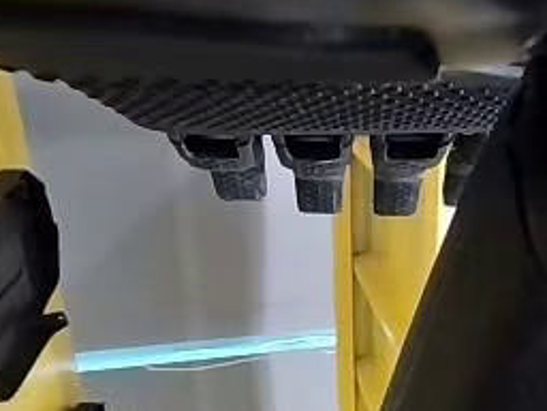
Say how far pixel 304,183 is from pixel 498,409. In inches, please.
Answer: 3.8 in
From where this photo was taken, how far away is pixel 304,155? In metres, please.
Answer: 0.146 m
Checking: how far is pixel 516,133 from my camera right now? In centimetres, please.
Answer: 6.6 cm
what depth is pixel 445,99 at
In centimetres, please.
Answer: 8.2 cm
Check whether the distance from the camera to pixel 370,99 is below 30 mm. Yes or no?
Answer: no
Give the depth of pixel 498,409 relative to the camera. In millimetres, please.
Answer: 67 mm
